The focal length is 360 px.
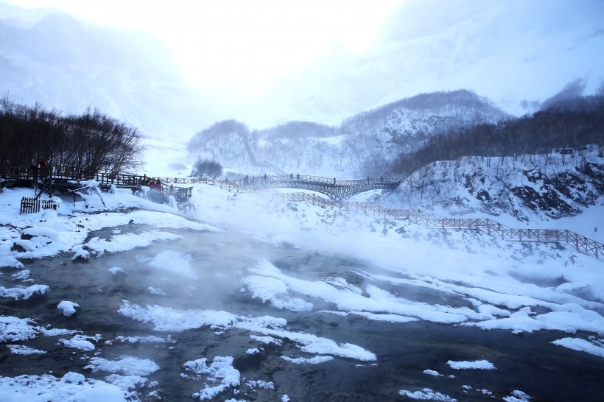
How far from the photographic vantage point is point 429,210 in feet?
182

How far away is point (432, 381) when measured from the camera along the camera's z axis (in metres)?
8.88

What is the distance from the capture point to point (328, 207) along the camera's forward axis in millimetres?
42375

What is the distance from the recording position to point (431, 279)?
2123cm

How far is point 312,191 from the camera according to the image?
66312 millimetres

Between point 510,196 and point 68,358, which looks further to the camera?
point 510,196

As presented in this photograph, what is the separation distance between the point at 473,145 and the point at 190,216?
2397 inches

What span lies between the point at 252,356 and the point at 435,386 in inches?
179

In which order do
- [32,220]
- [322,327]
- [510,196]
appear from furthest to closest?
[510,196] > [32,220] > [322,327]

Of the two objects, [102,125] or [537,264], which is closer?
[537,264]

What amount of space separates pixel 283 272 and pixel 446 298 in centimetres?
800

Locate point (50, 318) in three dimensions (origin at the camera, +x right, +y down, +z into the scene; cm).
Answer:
(-692, 323, 984)

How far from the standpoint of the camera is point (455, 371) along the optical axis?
9594 millimetres

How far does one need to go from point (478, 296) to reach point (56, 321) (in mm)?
17983

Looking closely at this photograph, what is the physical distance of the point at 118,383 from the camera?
7176mm

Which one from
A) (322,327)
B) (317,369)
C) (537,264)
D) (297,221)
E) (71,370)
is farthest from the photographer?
(297,221)

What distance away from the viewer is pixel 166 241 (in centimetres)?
1941

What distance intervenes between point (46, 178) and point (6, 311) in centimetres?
1853

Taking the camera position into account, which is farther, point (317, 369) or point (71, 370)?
point (317, 369)

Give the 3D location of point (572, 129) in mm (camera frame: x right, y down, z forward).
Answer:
(48836, -12957, 64500)

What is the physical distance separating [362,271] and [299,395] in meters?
13.8

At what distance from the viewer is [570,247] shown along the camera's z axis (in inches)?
1232

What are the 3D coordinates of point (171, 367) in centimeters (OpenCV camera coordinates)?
(-300, 382, 820)
